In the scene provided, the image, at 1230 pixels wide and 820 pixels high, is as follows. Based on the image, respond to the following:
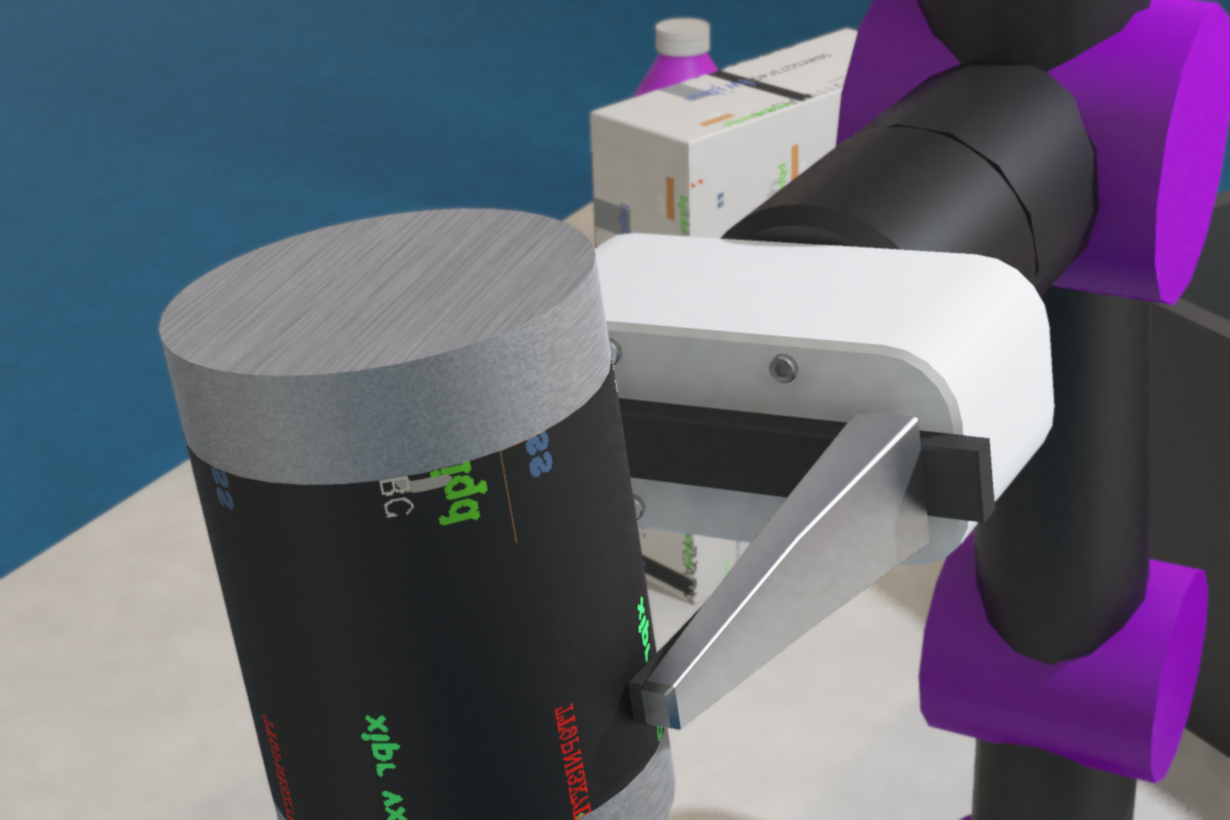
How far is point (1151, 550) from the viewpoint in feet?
2.796

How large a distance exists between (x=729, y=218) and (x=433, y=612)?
0.624 m

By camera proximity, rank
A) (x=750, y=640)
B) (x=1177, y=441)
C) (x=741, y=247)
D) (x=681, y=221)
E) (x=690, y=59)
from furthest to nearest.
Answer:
(x=690, y=59) > (x=681, y=221) > (x=1177, y=441) > (x=741, y=247) > (x=750, y=640)

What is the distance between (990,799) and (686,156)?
29.4 cm

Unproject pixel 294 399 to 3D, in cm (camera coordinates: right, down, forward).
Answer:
(-3.9, -0.1, 26.8)

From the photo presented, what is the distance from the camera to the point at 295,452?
27.1cm

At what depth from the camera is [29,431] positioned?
8.867ft

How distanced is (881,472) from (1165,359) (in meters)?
0.508

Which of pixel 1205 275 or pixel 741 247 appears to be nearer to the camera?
pixel 741 247

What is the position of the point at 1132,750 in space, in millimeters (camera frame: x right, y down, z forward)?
(155, 102, 653)

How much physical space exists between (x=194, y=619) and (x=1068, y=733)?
0.436 metres

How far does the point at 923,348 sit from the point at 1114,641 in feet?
1.062

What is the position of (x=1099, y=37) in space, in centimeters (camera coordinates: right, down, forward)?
(10.4, -8.0, 46.8)

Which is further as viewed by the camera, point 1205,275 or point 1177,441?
point 1205,275

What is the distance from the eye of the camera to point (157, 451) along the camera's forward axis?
8.675ft

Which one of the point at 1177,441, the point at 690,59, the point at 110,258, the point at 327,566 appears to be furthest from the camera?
the point at 110,258

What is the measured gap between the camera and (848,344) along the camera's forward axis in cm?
35.5

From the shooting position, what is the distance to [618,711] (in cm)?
29.9

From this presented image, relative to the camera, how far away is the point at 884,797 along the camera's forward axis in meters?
0.826

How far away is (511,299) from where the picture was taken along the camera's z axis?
280mm

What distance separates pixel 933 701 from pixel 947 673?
13 mm

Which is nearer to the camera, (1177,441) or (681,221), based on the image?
(1177,441)

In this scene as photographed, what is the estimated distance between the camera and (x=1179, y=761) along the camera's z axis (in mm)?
841
